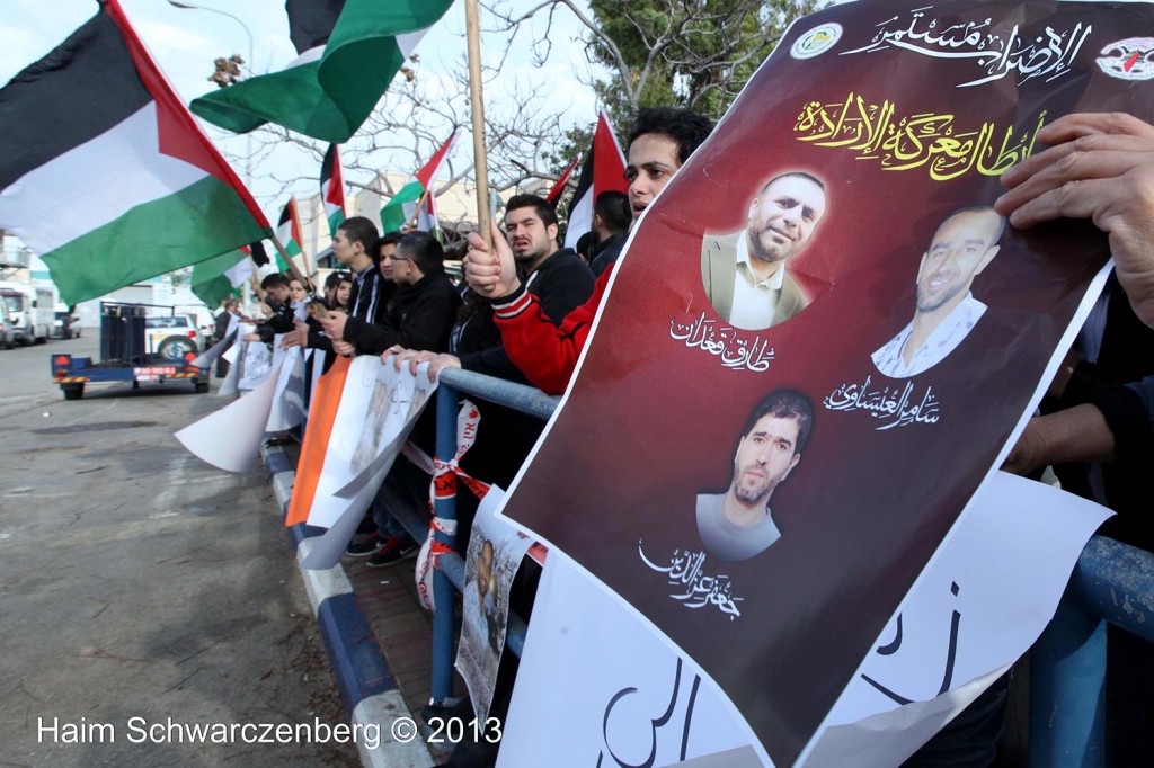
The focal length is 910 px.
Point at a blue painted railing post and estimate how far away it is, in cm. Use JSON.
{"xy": [451, 541], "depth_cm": 272.8}
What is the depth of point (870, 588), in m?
1.173
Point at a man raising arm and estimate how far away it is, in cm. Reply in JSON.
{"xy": [523, 307], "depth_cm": 222.3}
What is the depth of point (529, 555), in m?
2.132
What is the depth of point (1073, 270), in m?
1.199
